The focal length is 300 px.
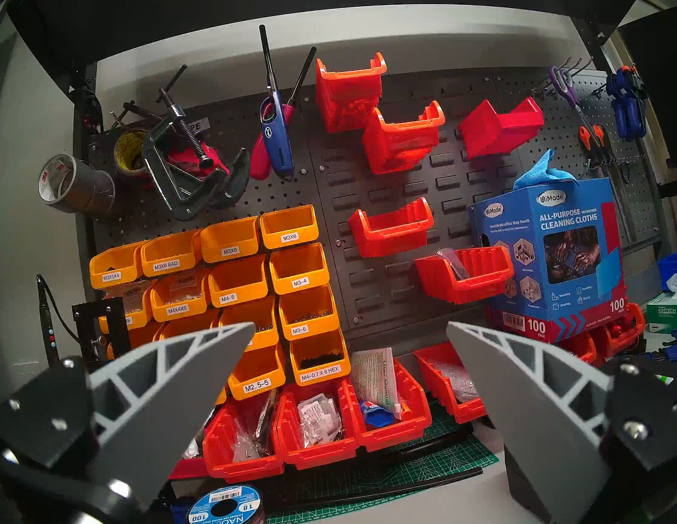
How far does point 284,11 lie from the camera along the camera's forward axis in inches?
22.10

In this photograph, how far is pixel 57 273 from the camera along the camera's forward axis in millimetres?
634

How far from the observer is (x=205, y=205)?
0.404 meters

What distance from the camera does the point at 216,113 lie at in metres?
0.562

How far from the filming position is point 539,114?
469 millimetres

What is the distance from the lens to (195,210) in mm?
402

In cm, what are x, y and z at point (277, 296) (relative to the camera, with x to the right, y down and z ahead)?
(-10.5, 6.1, 51.1)

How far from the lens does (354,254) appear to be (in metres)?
0.570

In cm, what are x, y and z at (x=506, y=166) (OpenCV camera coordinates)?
(37.0, -20.7, 60.4)

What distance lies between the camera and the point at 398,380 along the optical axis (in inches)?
18.06

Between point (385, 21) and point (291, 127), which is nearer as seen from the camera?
point (291, 127)

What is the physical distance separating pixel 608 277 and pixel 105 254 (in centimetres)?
86.1

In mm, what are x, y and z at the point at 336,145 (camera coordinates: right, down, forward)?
(-4, -234, 577)

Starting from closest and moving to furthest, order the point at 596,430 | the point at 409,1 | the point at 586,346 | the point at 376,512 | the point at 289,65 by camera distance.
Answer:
the point at 596,430 < the point at 376,512 < the point at 586,346 < the point at 409,1 < the point at 289,65

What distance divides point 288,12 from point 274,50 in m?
0.141

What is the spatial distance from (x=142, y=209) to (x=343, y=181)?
0.399 m

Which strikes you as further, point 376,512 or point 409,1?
point 409,1

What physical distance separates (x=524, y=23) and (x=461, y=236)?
823 millimetres

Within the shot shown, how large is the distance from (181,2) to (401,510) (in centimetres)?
92.9

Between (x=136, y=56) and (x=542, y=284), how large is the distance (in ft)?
3.477

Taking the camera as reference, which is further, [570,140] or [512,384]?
[570,140]

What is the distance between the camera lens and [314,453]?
37.3cm

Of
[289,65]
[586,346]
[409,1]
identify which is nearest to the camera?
[586,346]
